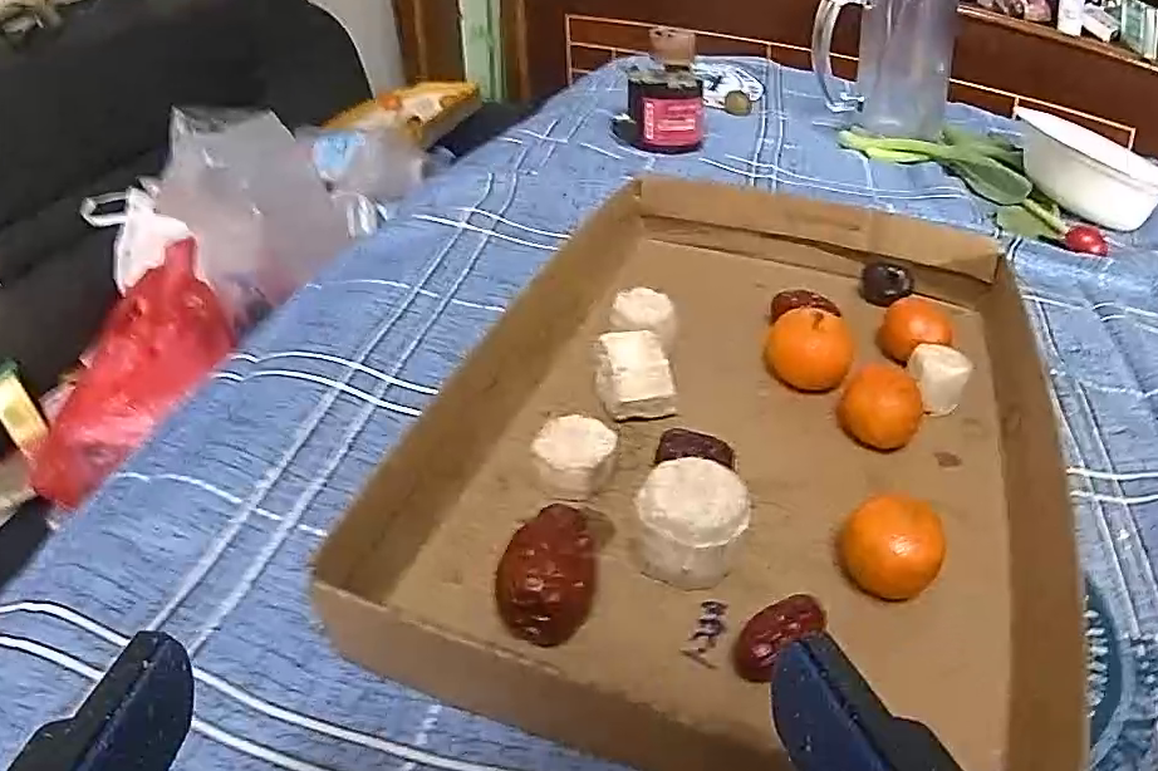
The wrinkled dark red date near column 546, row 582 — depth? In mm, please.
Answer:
202
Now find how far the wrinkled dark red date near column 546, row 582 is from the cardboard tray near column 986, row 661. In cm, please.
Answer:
13.8
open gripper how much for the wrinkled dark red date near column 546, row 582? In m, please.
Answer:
0.029
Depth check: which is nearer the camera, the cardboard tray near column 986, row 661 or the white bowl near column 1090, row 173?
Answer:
cardboard tray
